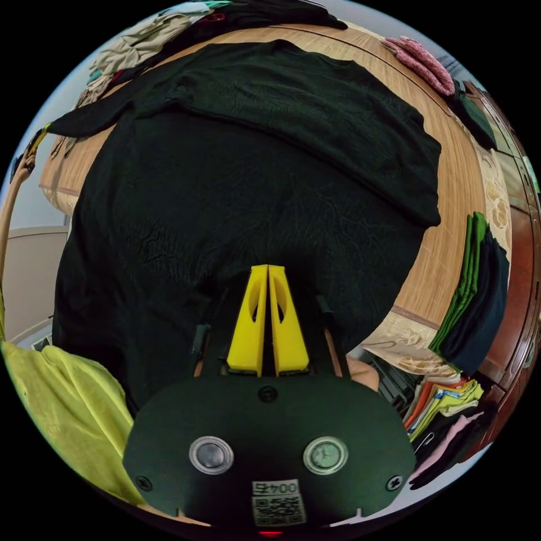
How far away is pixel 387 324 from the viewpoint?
21.2 cm

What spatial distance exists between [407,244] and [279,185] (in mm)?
205

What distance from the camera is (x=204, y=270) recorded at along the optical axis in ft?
0.638

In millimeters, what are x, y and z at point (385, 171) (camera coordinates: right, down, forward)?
(163, -147, 161)

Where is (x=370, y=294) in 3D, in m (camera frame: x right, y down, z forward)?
(0.137, 0.029, 0.192)

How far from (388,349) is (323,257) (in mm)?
270

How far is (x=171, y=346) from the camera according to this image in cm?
21.5

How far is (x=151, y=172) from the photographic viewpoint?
0.166 m

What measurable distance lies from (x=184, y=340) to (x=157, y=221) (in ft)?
0.600

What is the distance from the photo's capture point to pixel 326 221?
0.594 feet

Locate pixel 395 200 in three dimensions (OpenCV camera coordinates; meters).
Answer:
(0.178, -0.104, 0.169)

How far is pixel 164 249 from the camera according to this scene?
189 mm

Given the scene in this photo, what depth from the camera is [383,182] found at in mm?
165

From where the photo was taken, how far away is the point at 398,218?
179 millimetres

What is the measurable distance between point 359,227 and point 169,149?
11.76 inches

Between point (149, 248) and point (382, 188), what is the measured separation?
0.347m

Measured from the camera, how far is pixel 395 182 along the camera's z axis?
0.533 ft

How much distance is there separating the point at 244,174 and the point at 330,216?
120mm
